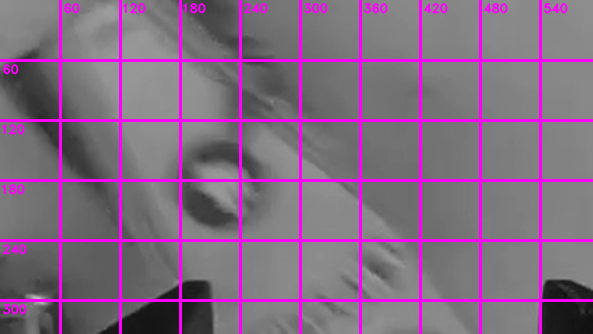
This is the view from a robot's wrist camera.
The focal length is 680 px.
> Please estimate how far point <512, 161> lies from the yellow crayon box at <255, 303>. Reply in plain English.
Roughly 5.5 cm in a straight line.
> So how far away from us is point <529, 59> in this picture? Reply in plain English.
Point <529, 59> sits about 12.4 cm away.
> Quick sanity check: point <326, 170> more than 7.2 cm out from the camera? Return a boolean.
true
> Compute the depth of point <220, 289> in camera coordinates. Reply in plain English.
11.7 cm from the camera.
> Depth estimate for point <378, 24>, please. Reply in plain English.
12.1 cm.
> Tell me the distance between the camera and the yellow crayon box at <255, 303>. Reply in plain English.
Around 11.8 cm.
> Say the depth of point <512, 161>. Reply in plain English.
Depth: 12.7 cm.
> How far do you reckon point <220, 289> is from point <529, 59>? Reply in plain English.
I'd say 7.0 cm.
